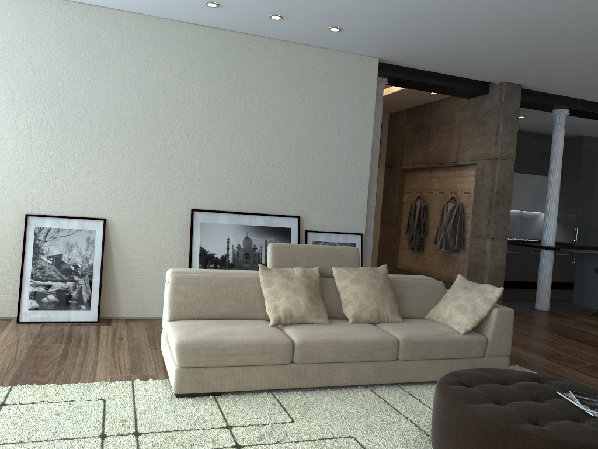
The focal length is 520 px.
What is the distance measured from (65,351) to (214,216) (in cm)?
196

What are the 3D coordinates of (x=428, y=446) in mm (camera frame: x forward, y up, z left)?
(2795, -1196, -698)

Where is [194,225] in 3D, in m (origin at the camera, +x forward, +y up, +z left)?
(5.29, -0.01, 1.07)

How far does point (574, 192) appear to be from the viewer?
10070 mm

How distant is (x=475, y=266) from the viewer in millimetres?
6831

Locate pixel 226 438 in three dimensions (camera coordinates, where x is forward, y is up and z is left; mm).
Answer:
(2712, -1118, 378)

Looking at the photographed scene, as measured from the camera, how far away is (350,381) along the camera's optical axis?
3569 mm

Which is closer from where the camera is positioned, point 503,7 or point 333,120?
point 503,7

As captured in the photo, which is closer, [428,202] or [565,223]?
[428,202]

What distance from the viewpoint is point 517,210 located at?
10.5 metres

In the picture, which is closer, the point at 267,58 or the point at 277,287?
the point at 277,287

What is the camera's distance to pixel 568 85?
6.45 metres

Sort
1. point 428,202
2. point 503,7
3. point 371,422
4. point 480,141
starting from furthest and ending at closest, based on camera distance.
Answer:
1. point 428,202
2. point 480,141
3. point 503,7
4. point 371,422

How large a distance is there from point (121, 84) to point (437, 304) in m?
3.59

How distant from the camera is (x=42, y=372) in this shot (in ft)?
11.5

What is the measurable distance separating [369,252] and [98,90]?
3578 mm

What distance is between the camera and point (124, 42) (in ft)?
16.4

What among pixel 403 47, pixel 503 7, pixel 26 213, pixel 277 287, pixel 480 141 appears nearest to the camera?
pixel 277 287

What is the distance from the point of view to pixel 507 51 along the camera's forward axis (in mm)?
5344

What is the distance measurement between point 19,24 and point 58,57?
0.41m

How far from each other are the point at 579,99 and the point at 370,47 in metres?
3.64

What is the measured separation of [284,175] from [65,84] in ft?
7.58

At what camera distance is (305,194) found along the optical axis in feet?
18.8
